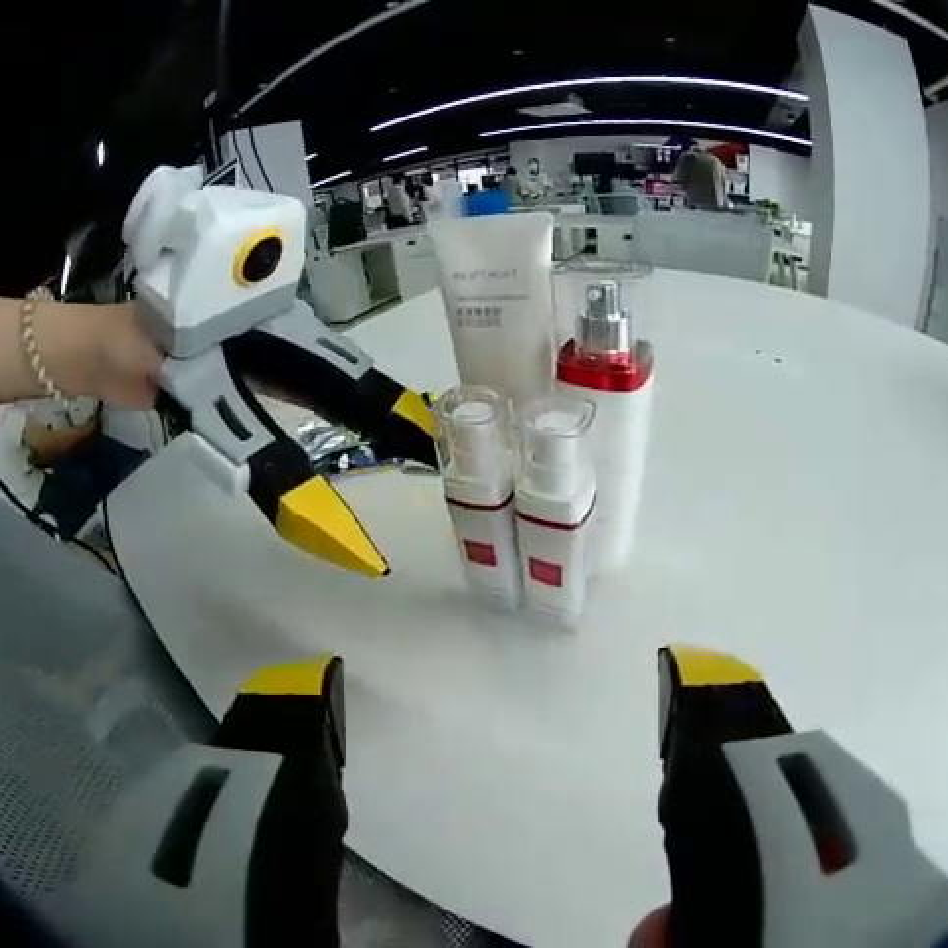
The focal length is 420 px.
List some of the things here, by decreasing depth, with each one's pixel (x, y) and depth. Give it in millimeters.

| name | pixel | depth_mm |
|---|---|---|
| gray mesh chair | [613, 202] | 2871 |
| white squeeze tube | [494, 273] | 169 |
| red and white spray bottle | [603, 364] | 158 |
| white squeeze tube | [474, 437] | 151 |
| white squeeze tube | [555, 498] | 151 |

